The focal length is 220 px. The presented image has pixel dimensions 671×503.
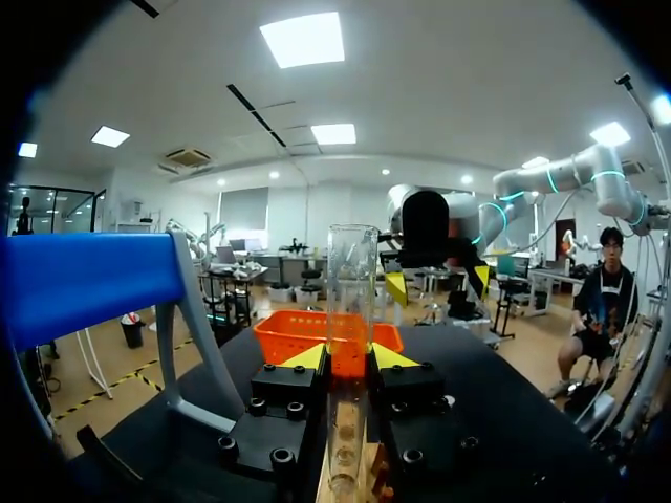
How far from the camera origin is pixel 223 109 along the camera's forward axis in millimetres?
1848

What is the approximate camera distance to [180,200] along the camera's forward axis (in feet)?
13.480

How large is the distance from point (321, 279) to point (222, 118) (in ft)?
10.020

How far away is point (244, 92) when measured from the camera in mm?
1633

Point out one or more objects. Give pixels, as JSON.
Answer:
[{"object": "rack", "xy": [369, 484]}, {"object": "tube", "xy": [350, 283]}]

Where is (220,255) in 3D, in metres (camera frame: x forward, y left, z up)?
(1.958, 1.250, 0.073)

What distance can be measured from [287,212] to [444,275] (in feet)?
12.841

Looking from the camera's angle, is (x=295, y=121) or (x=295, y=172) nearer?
(x=295, y=121)

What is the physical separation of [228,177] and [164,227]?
6.161ft

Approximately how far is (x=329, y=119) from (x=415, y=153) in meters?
1.719

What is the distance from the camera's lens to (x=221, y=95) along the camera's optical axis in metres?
1.582

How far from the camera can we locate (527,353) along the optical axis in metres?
1.593

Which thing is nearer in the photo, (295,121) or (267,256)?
(295,121)

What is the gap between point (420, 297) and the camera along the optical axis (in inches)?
165.28

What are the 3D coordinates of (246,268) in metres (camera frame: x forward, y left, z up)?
(1.875, 0.903, -0.057)

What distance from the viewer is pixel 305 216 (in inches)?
209.55

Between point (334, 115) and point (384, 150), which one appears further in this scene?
point (384, 150)

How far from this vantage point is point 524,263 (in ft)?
10.896
